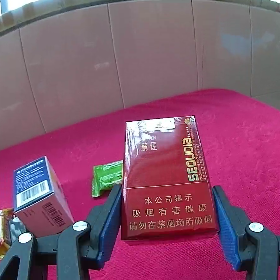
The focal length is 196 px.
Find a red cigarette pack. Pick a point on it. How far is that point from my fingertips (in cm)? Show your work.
Where the fingertips would meet: pixel (168, 198), depth ~ 12.9 cm
Red cigarette pack: pixel (165, 177), depth ~ 10.8 cm
Forward = object depth - fingertip depth = 10.8 - 12.9 = -2.1 cm
Right of the fingertips ~ -0.2 cm
Down from the fingertips ~ -1.8 cm
Distance = sqrt(forward**2 + right**2 + down**2) = sqrt((-2.1)**2 + (-0.2)**2 + (-1.8)**2) = 2.8 cm
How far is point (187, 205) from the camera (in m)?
0.10
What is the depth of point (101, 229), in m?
0.07
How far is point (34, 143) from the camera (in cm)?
34.6
